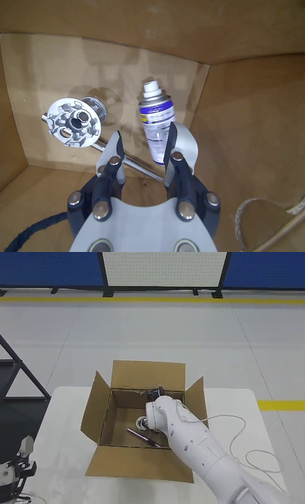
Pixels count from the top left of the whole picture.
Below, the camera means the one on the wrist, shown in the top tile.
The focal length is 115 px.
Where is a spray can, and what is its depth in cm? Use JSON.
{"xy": [156, 112], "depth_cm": 14.1}
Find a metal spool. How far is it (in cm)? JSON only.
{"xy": [73, 122], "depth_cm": 13.3}
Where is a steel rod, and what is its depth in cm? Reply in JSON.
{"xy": [138, 164], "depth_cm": 20.9}
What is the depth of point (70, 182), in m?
0.201
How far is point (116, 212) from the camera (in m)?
0.062
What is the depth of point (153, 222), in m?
0.060
